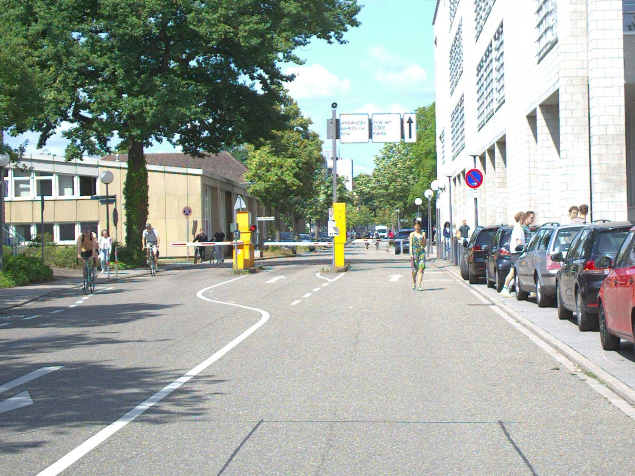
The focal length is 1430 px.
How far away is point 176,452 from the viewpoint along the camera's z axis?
10123 mm

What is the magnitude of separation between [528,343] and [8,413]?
8.59 m

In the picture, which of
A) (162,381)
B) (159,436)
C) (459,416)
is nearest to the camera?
(159,436)

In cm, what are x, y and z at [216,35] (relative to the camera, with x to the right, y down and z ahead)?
(-382, -762, 5424)

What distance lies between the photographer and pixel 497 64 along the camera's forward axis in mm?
62280

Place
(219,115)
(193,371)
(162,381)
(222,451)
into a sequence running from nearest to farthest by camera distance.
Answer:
(222,451), (162,381), (193,371), (219,115)

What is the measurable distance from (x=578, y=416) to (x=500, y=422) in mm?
715

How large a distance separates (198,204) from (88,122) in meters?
21.1

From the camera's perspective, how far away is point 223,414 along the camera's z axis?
1212cm

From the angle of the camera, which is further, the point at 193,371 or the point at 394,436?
the point at 193,371

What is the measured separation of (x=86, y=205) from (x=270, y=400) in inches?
2658

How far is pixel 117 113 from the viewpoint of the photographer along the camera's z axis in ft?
181

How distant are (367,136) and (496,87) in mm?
15230

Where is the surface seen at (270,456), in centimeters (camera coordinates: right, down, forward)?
(-32, 149, 980)

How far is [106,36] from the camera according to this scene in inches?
2406

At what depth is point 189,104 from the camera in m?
56.4

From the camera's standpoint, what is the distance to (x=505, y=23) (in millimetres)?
56475

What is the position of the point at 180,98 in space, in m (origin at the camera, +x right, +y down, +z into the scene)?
(-5.39, -5.44, 56.26)

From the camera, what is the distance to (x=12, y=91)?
136 feet

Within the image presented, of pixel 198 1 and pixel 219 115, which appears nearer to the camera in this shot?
pixel 198 1

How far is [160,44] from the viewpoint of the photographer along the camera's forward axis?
2502 inches

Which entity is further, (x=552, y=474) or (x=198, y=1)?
(x=198, y=1)

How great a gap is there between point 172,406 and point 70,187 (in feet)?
224
